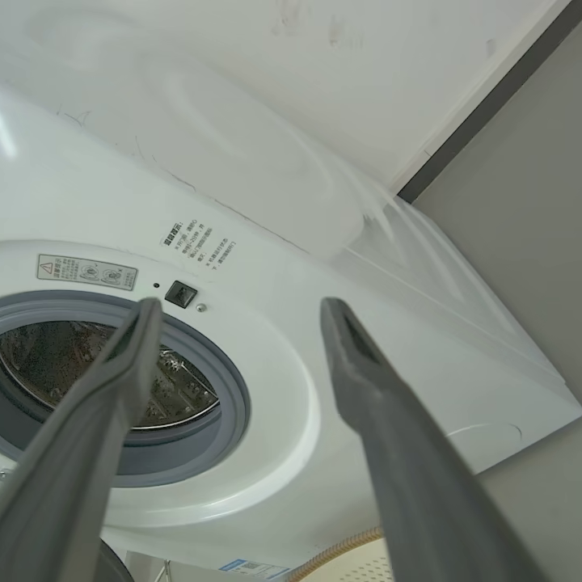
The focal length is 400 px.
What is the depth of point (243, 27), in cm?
71.7
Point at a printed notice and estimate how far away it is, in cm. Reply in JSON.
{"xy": [59, 267], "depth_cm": 33.2}
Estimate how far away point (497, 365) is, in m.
0.376
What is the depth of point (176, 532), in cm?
59.4
